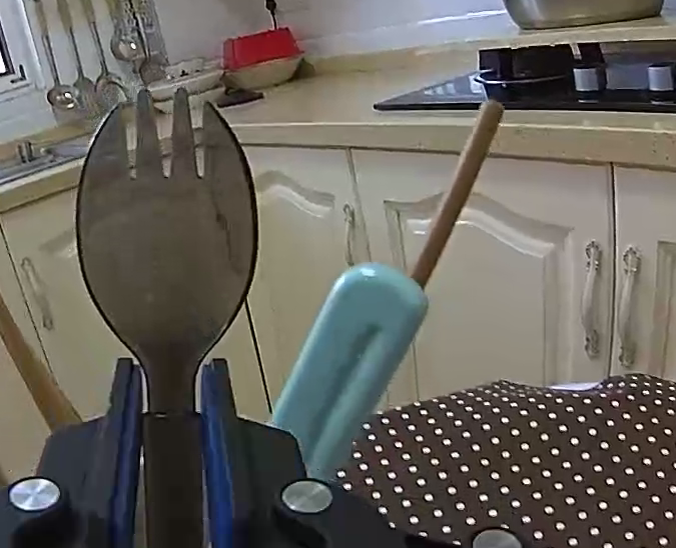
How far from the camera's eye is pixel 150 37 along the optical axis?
1.59 m

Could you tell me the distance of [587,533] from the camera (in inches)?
9.85

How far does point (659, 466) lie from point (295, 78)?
5.195ft

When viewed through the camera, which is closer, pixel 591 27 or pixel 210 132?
pixel 210 132

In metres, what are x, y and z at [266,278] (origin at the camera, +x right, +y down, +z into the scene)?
(-0.138, 0.008, 1.193)

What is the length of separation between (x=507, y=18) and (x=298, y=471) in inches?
50.44

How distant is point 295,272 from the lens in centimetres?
110.9

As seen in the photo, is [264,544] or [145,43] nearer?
[264,544]

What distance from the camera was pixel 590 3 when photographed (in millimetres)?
719

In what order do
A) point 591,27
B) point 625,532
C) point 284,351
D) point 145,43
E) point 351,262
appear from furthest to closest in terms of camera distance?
1. point 145,43
2. point 284,351
3. point 351,262
4. point 591,27
5. point 625,532

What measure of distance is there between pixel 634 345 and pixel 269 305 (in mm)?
765

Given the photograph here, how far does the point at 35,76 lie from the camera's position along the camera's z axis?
142.7cm

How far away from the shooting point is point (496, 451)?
0.32 metres

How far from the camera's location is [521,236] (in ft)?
2.31

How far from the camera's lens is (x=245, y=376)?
1.34 meters

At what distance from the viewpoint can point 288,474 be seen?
0.09 meters

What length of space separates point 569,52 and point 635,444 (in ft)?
2.03

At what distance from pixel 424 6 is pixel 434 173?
752 millimetres

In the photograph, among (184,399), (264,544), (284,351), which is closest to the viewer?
(264,544)

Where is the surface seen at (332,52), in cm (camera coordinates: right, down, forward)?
(0.4, -60.0, 161.5)

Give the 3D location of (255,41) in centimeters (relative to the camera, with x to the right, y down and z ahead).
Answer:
(-20.4, -62.8, 157.7)

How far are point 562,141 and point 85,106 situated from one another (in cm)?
130.5
